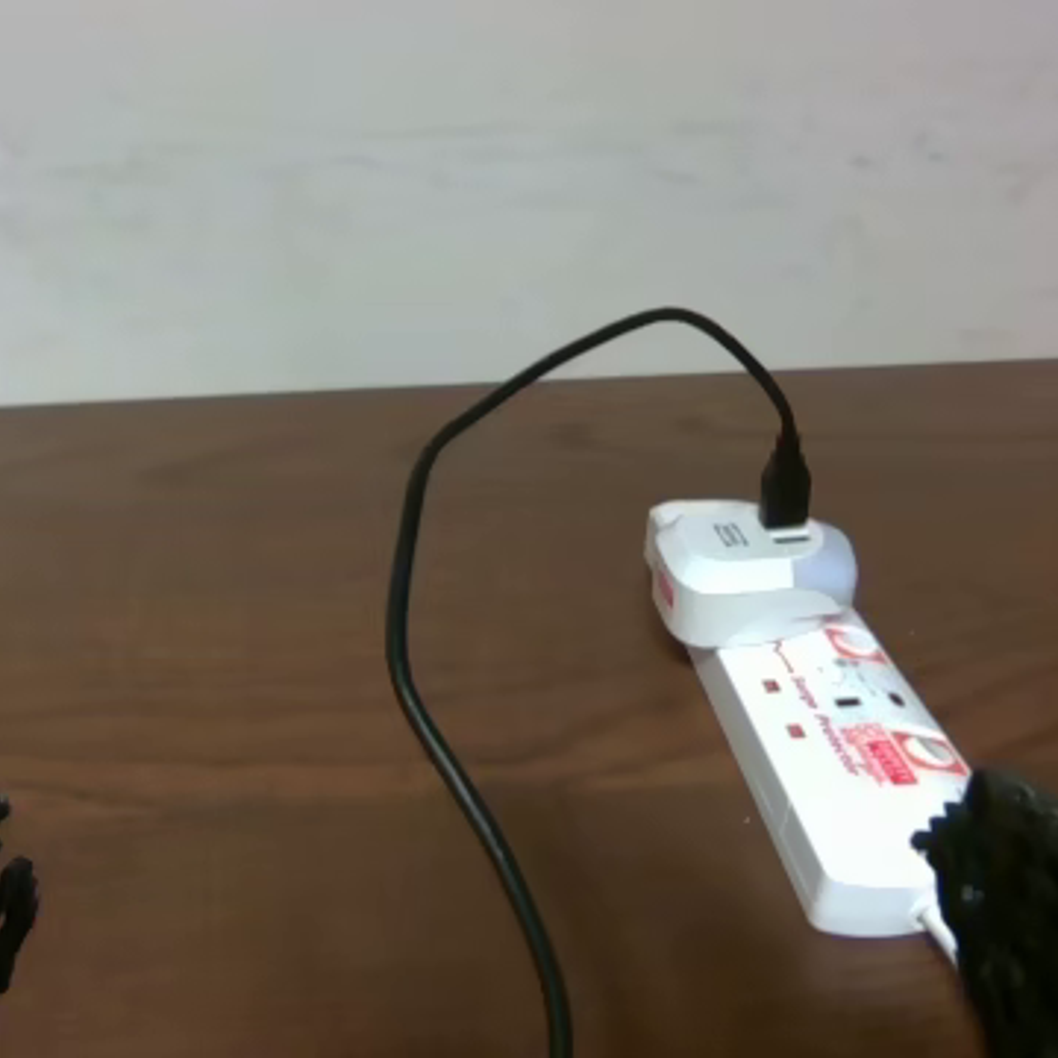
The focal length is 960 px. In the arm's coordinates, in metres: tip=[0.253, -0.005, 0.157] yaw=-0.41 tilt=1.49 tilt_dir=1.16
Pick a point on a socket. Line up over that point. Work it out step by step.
Socket: at (841, 771)
Where the gripper would land: below the picture
Offset right in the picture: about 0.117 m
Offset up in the picture: about 0.155 m
Picture right, in the arm's axes = (cos(yaw), sin(yaw)) = (cos(-0.41), sin(-0.41)) = (0.917, -0.399)
Picture up, in the arm's axes = (-sin(yaw), cos(yaw)) = (0.399, 0.917)
Move = offset right * picture right + offset up * picture up = 0.117 * (0.917, -0.399) + 0.155 * (0.399, 0.917) = (0.169, 0.095) m
Goal = tip + move = (0.253, -0.005) + (0.169, 0.095) = (0.422, 0.090) m
Distance to move = sqrt(0.169^2 + 0.095^2) = 0.194 m
Lined up before the move (within 0.02 m)? 0.194 >= 0.02, so no
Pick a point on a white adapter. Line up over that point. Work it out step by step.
White adapter: at (750, 559)
Where the gripper would land: below the picture
Offset right in the picture: about 0.101 m
Offset up in the picture: about 0.218 m
Picture right, in the arm's axes = (cos(yaw), sin(yaw)) = (cos(-0.41), sin(-0.41)) = (0.917, -0.399)
Picture up, in the arm's axes = (-sin(yaw), cos(yaw)) = (0.399, 0.917)
Move = offset right * picture right + offset up * picture up = 0.101 * (0.917, -0.399) + 0.218 * (0.399, 0.917) = (0.180, 0.160) m
Goal = tip + move = (0.253, -0.005) + (0.180, 0.160) = (0.433, 0.155) m
Distance to move = sqrt(0.180^2 + 0.160^2) = 0.241 m
Lined up before the move (within 0.02 m)? 0.241 >= 0.02, so no
